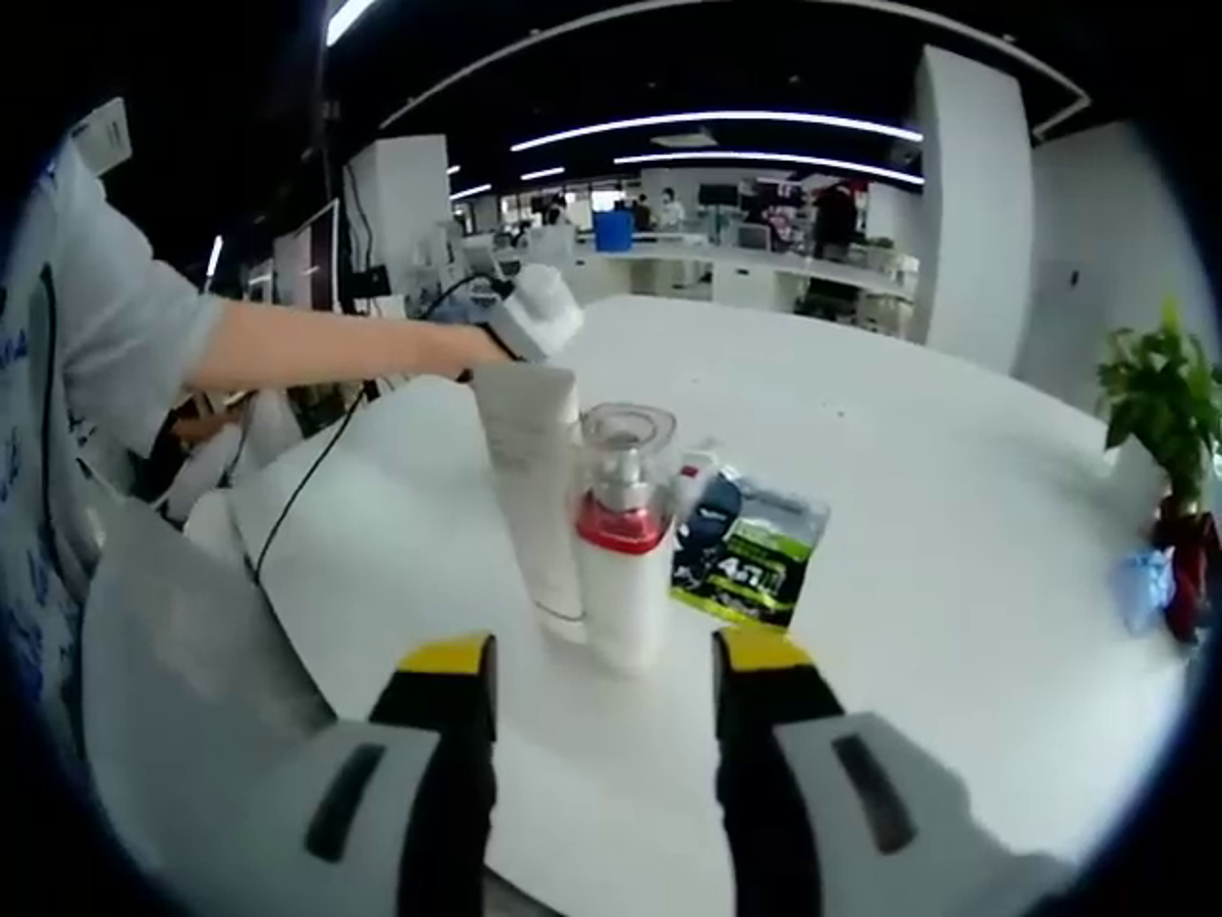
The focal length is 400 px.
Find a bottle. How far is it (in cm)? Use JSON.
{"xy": [625, 469], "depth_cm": 15.1}
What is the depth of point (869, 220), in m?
3.870
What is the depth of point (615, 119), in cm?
355.8
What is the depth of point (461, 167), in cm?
424.9
